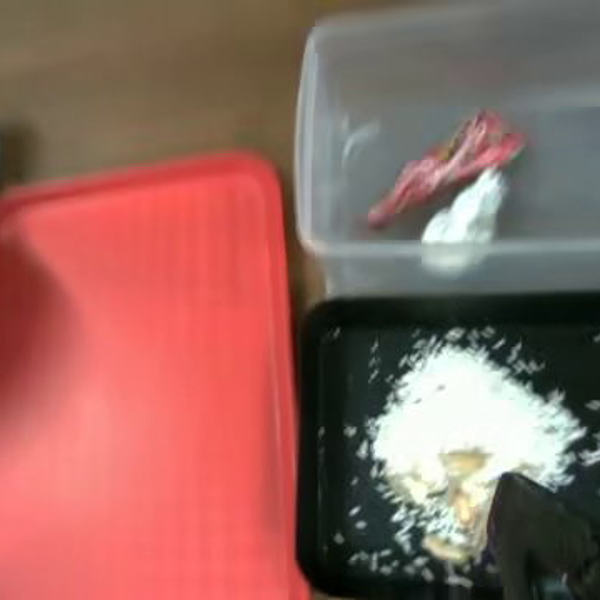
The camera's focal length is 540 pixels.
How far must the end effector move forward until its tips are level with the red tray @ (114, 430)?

10.5 inches

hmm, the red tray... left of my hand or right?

left

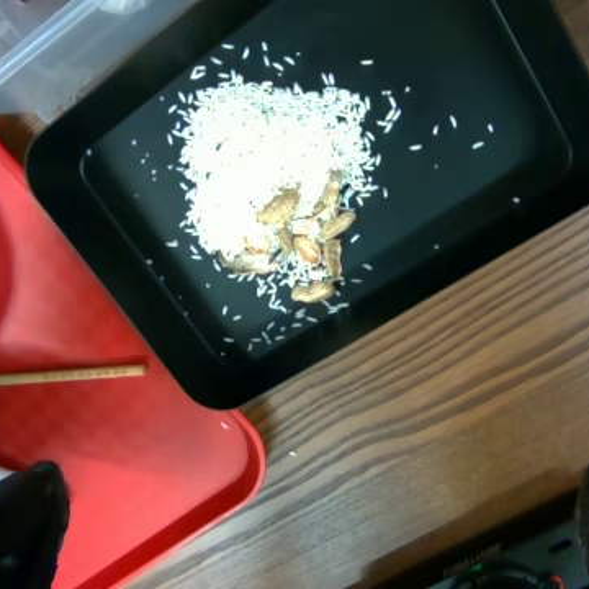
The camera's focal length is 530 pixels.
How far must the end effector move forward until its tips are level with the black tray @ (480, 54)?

9.4 inches

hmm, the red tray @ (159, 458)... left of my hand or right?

left

